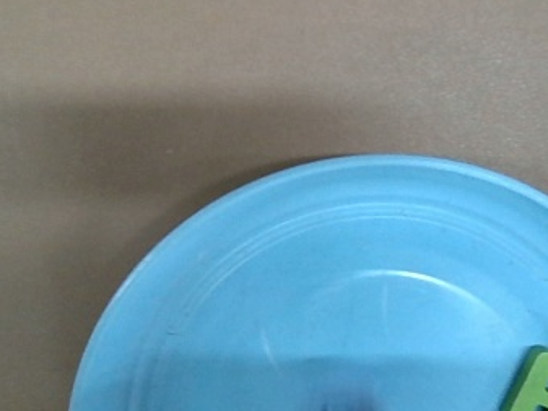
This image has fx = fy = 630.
From the surface at (192,393) to the blue plate seen at (247,288) it is 4 centimeters.
The vector from the surface at (392,164) to the surface at (506,328) has a length of 7 centimeters.
The camera sees the blue plate seen at (247,288) at a depth of 20 centimeters.
The surface at (192,393) is at a depth of 21 centimeters.
From the lens, the surface at (506,328) is about 20 centimeters away.
From the look of it, the surface at (285,239) is 20 centimeters from the camera.
distance from the surface at (254,56) to the surface at (285,239) is roughly 6 centimeters
Looking through the camera, the surface at (226,28) is about 20 centimeters away.
